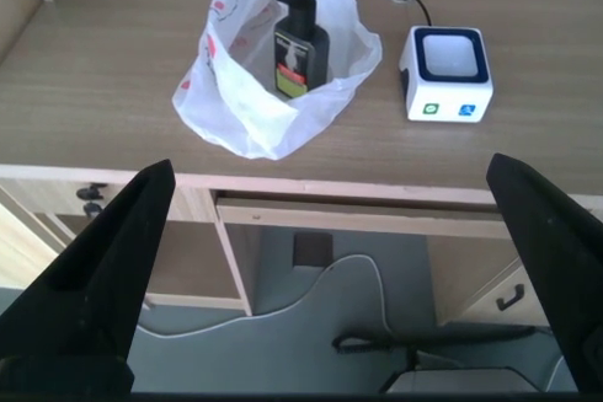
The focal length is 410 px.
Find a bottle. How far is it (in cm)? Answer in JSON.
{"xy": [300, 37], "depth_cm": 44.6}
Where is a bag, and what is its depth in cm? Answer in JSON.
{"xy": [230, 106], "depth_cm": 44.0}
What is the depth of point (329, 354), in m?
1.01
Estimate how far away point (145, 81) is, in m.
0.55
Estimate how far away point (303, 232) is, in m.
1.20
